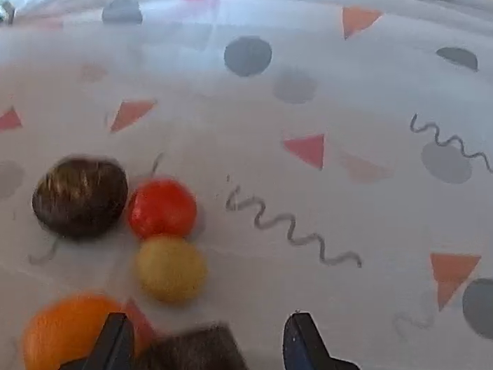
Q1. Which side edge of the image, right or left, would the small yellow-green fruit seen at (172, 268) reach first if pushed sideways along the shortest route out?
A1. left

Q2. Which of the orange fruit seen at (63, 331) or the small yellow-green fruit seen at (172, 268) sits with a smaller gap to the image's lower border?
A2. the orange fruit

Q3. If the gripper ignored the item closer to the image's top edge, which of the orange fruit seen at (63, 331) or the small yellow-green fruit seen at (172, 268) would it pick?
A3. the orange fruit

Q4. Which way, left or right in the image, would the orange fruit seen at (63, 331) be shoved if the small yellow-green fruit seen at (172, 268) were pushed straight into it?
A4. left

